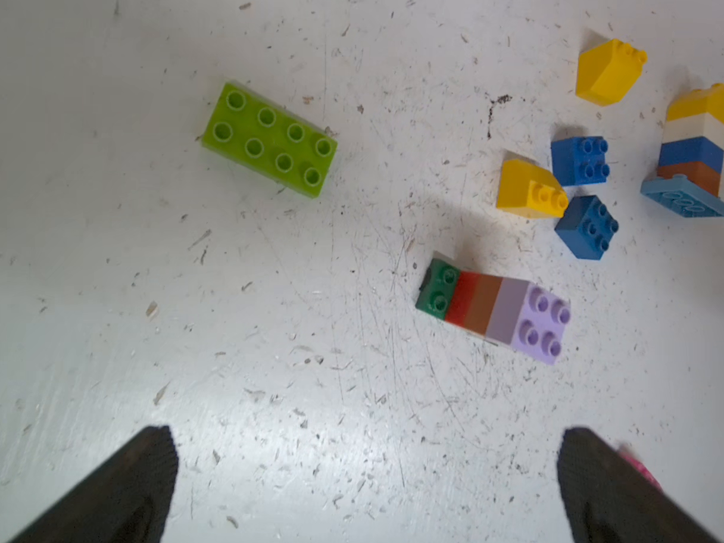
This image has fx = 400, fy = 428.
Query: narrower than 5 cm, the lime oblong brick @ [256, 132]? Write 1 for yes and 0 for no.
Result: 1
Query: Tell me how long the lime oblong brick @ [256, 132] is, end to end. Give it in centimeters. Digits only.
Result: 6.3
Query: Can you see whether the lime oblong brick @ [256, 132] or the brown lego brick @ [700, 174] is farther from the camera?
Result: brown lego brick
